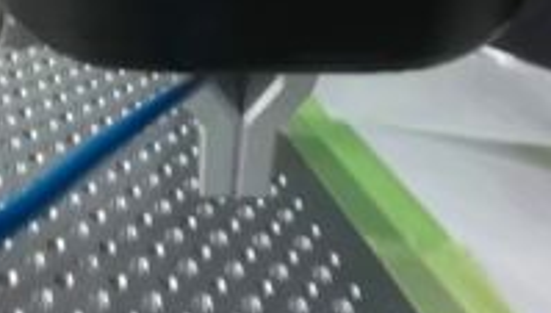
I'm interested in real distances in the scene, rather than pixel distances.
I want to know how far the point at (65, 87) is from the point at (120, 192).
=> about 9.5cm
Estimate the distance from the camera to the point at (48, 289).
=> about 28.5cm
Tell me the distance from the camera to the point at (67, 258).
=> about 30.3cm
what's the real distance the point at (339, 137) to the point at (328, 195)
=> about 7.3cm
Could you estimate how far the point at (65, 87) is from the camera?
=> about 42.1cm
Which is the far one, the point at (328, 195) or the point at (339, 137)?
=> the point at (339, 137)
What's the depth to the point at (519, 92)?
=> about 69.4cm
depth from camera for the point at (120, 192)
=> about 35.2cm
